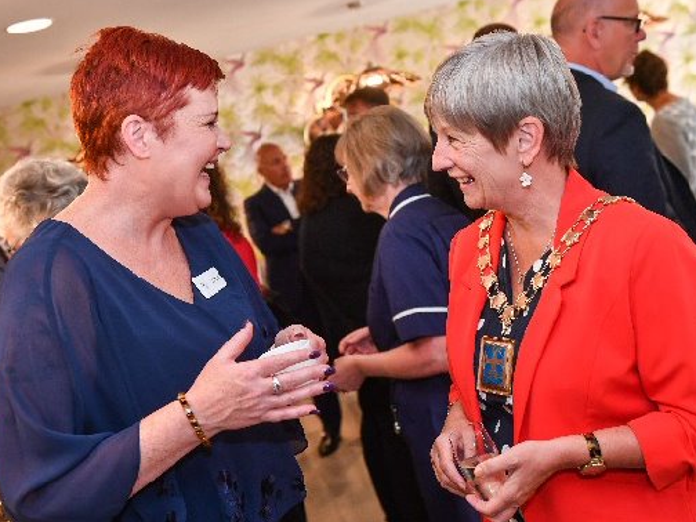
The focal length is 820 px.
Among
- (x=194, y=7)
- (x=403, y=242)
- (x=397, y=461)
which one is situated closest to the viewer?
(x=403, y=242)

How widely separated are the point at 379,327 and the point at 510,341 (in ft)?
3.41

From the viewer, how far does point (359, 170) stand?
249cm

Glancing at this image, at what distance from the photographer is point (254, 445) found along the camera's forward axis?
155 cm

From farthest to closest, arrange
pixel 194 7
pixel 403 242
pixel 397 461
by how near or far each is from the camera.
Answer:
1. pixel 194 7
2. pixel 397 461
3. pixel 403 242

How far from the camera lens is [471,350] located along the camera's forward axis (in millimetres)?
1562

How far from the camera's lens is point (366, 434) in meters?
3.43

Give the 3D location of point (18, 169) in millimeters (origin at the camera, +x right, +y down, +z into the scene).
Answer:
(-818, -228, 2025)

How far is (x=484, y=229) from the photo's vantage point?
5.52 ft

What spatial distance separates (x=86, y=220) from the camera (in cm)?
142

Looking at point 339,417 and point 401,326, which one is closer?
point 401,326

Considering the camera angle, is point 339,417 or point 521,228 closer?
point 521,228

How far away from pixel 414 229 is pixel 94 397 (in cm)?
118

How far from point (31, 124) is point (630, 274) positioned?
754cm

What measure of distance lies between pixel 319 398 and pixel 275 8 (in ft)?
9.29

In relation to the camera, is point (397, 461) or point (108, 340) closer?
point (108, 340)

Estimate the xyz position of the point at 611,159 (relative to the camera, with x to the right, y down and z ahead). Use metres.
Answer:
(0.71, -0.27, 2.25)

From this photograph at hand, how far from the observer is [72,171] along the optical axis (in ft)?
6.78

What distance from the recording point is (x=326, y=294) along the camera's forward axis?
3.66 metres

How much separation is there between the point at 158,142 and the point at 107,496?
0.59 metres

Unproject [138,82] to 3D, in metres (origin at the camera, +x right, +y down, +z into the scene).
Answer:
(-0.35, -0.30, 1.39)

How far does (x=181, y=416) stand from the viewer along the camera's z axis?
50.4 inches

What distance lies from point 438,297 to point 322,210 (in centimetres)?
137
